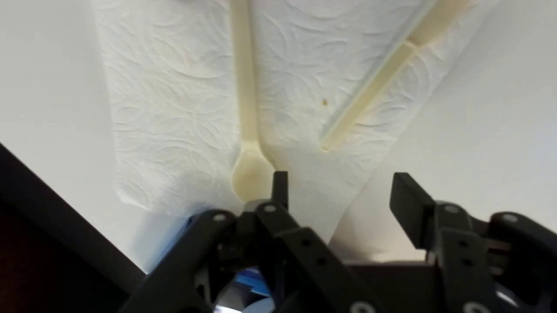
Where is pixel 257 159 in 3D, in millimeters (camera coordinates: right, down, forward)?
(-16, 1, 219)

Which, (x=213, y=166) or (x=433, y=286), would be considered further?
(x=213, y=166)

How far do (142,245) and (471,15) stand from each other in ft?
1.064

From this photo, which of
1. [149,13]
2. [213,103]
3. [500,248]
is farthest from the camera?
[213,103]

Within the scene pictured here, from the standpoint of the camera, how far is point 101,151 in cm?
22.9

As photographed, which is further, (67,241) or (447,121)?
(67,241)

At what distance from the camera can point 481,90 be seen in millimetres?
176

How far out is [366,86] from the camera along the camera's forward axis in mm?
178

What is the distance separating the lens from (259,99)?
0.188m

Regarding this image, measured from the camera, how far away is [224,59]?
17.1 cm

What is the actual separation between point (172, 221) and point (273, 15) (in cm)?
20.5

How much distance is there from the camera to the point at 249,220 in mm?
123

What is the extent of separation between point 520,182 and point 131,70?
10.47 inches

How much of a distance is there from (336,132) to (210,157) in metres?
0.089

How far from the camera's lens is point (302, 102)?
188mm

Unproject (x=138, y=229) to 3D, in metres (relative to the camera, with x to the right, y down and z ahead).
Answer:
(-0.134, 0.068, 0.300)

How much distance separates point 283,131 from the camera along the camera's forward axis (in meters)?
0.204

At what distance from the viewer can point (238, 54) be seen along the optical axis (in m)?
0.168

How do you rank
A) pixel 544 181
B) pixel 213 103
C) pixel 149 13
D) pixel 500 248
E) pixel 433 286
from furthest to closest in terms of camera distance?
pixel 544 181 > pixel 213 103 > pixel 149 13 > pixel 500 248 > pixel 433 286

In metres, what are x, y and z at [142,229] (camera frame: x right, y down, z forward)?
(-0.130, 0.068, 0.299)

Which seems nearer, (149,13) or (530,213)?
(149,13)

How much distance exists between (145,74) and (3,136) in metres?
0.133

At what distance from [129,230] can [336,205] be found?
196 mm
